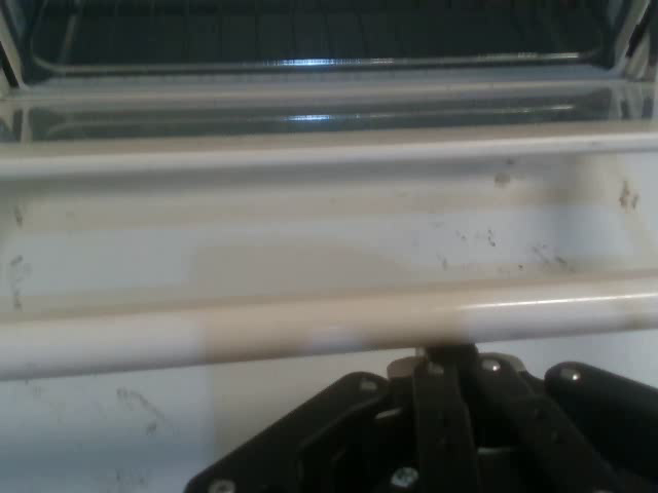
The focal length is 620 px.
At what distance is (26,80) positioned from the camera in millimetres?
378

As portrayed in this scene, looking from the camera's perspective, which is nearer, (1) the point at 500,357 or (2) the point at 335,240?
(1) the point at 500,357

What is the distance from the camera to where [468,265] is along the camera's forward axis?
36.7 cm

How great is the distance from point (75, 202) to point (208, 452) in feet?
0.608

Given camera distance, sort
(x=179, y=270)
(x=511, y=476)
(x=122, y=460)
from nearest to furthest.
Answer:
(x=511, y=476) < (x=122, y=460) < (x=179, y=270)

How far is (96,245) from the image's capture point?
1.207 ft

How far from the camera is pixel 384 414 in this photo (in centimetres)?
12.9

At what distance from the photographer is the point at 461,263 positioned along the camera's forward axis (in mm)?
368

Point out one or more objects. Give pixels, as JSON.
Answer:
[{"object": "handle bar", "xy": [308, 324]}]

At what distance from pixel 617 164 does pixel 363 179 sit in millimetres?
174

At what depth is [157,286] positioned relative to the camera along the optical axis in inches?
13.85

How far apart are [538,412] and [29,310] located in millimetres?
300

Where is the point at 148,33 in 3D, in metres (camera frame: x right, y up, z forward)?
(-0.123, 0.144, 0.425)

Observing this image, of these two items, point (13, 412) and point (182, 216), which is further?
point (182, 216)

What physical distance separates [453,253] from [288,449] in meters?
0.279

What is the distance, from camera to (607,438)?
13.0cm

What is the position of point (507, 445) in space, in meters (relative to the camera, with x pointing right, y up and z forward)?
(0.033, -0.037, 0.115)

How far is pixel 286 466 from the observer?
0.103 meters
